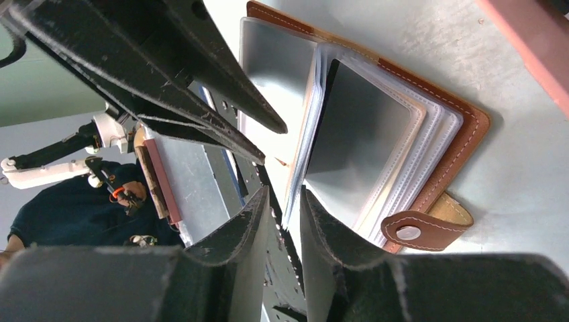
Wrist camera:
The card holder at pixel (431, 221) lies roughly 6.9cm from the fingertips.
